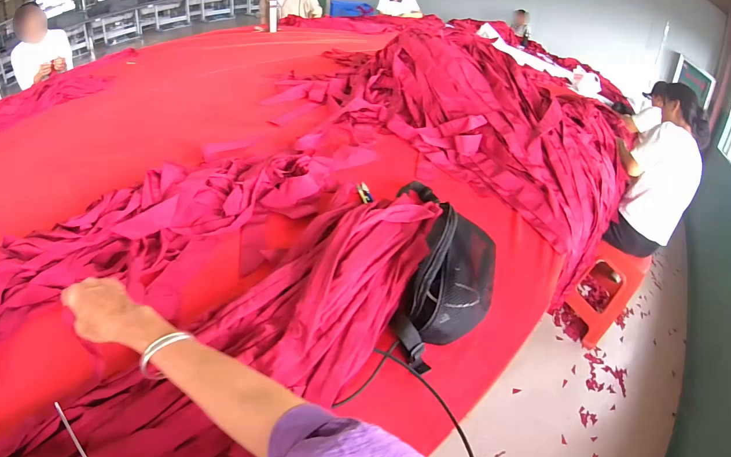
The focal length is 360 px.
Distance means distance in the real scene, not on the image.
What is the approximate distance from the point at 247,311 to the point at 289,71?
3.736 feet

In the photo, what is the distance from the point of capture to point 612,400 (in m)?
1.253

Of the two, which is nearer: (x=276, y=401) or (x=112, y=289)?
(x=276, y=401)

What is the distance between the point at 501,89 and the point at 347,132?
0.471 metres

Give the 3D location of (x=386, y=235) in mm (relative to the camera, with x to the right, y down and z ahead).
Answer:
(32, 11, 553)

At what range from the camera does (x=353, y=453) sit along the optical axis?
7.82 inches

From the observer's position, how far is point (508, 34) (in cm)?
375.5

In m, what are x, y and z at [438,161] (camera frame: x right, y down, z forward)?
(0.189, -0.173, 0.892)

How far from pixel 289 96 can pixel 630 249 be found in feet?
5.023

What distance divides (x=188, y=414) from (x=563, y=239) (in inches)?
31.89

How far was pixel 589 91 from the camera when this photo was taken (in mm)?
2398

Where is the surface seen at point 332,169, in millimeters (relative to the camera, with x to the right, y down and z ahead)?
(-70, -130, 770)

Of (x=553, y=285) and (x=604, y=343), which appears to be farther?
(x=604, y=343)

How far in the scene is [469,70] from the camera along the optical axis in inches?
37.78

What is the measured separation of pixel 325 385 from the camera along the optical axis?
0.400 m

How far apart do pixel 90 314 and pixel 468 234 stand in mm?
560

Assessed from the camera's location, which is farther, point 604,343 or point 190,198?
point 604,343

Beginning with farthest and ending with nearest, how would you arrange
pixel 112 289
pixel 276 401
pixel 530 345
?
pixel 530 345
pixel 112 289
pixel 276 401

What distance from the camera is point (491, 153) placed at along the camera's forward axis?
879 mm

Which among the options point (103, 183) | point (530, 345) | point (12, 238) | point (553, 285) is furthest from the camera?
point (530, 345)

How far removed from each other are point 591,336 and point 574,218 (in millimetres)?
1134

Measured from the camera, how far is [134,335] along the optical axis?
10.62 inches

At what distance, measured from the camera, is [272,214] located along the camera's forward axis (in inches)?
25.04
